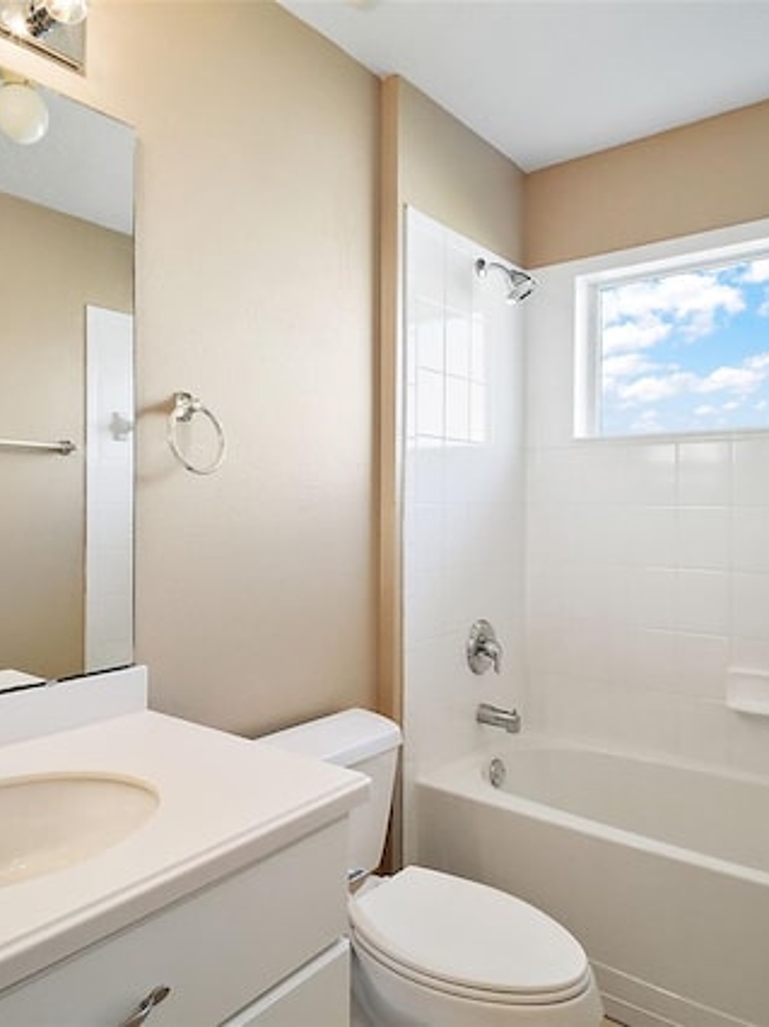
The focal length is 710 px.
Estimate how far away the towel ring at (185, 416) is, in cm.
153.1
